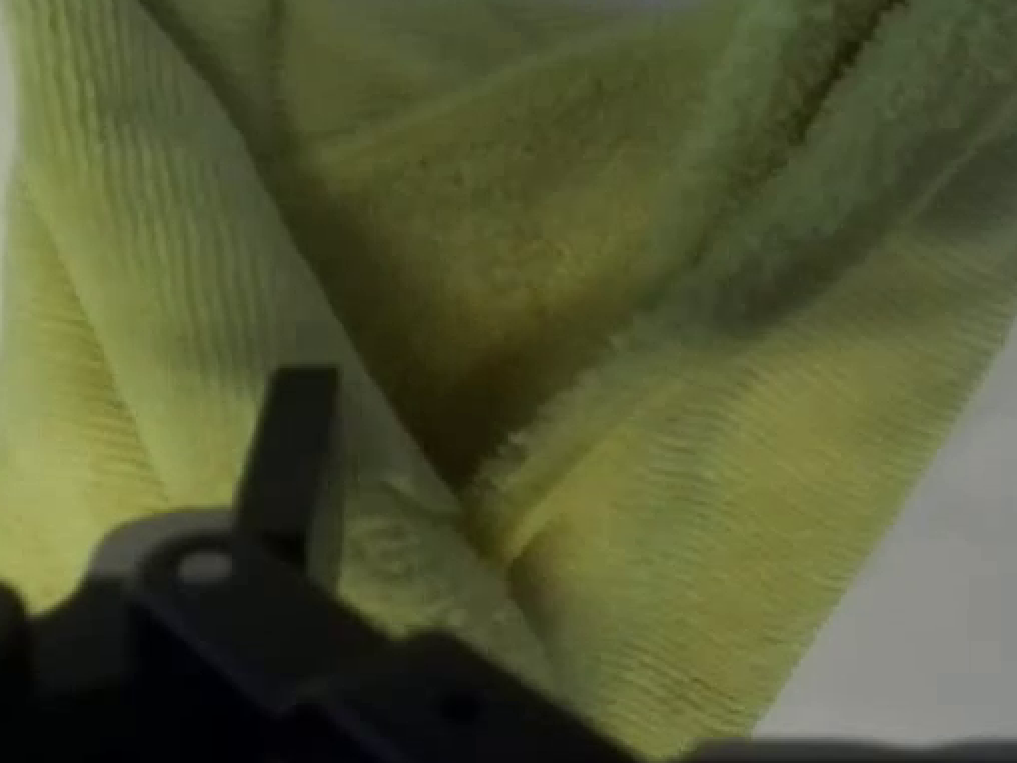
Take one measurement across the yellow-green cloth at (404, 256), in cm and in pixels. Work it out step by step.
Actual size ≈ 13.2 cm
Opposite edges: (9, 212), (1007, 323)
Apparent size = sqrt((1007 - 9)^2 + (323 - 212)^2) = 1004 px
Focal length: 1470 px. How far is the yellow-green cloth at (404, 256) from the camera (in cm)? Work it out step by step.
Depth = focal length * actual size / apparent size = 1470 * 13.2 / 1004 = 19.3 cm
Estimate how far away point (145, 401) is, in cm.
17.8
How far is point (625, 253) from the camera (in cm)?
19.6
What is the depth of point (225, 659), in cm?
10.4
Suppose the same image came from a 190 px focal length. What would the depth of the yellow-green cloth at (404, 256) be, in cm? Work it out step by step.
Depth = focal length * actual size / apparent size = 190 * 13.2 / 1004 = 2.5 cm
